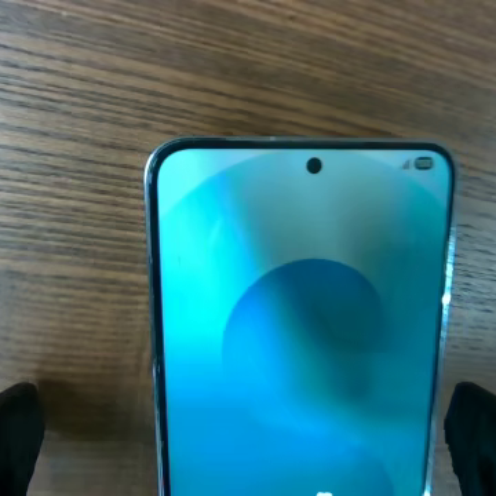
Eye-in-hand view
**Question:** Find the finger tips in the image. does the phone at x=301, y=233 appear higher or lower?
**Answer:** Higher.

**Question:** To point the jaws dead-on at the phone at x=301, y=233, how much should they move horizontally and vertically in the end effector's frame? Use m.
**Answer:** Right by 0.012 m, up by 0.035 m.

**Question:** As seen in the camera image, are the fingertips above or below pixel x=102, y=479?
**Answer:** Above.

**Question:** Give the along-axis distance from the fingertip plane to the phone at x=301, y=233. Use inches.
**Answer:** 0.5 in.

